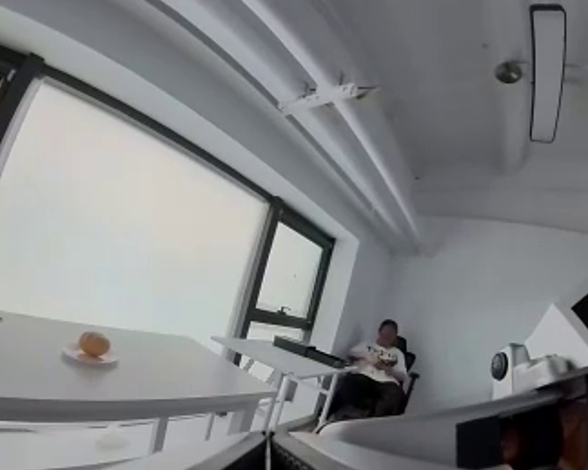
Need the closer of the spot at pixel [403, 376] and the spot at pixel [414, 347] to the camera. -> the spot at pixel [403, 376]
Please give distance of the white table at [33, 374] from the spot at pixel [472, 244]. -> 3.56 meters
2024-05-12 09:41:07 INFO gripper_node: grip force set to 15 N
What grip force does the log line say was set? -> The log line says the grip force was set to 15 N.
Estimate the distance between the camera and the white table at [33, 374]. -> 0.35 meters
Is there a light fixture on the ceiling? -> Yes, there is a long light fixture on the ceiling.
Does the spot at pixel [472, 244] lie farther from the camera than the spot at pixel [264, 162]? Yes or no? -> yes
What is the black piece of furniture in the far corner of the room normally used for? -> It is a chair, which is normally used for sitting on.
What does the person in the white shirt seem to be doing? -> The person seems to be sitting and looking down towards their hands.
